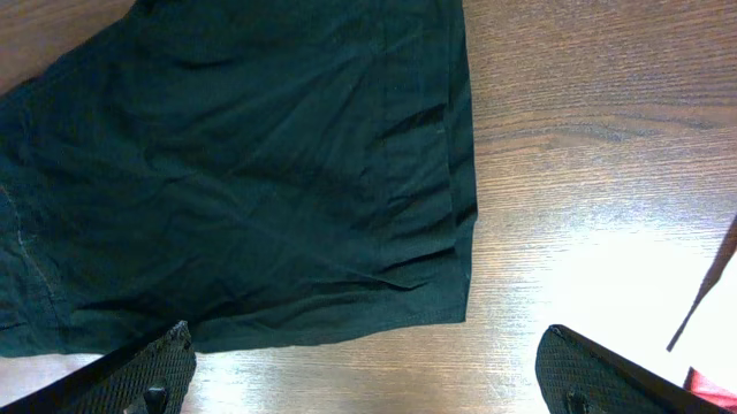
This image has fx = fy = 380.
the dark garment near 238,194 left-right offset: 11.0 centimeters left
the dark garment near 238,194 depth from viewpoint: 32.2 centimeters
